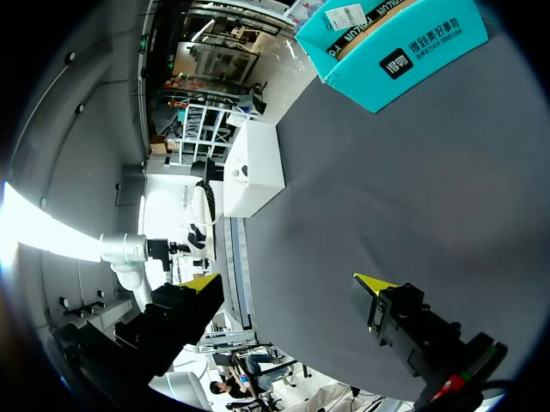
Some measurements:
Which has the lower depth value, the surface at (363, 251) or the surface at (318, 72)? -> the surface at (318, 72)
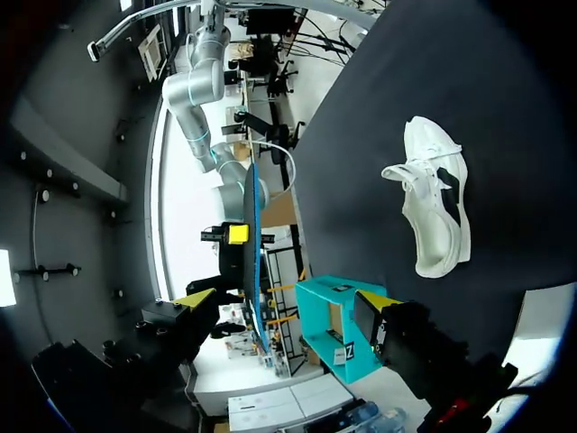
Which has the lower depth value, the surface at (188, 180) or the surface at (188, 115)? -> the surface at (188, 115)
